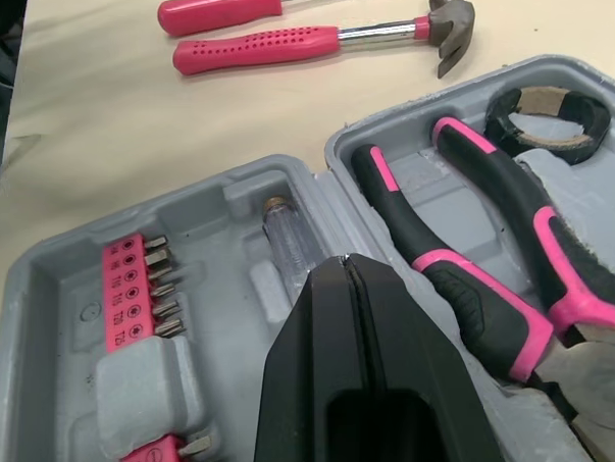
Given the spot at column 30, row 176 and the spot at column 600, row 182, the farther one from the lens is the spot at column 30, row 176.
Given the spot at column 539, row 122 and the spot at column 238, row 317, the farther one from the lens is the spot at column 539, row 122.
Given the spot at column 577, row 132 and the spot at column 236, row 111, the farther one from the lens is the spot at column 236, row 111.
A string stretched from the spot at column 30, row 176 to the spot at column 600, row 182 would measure 10.5in.
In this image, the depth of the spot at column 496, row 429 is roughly 3.8in.
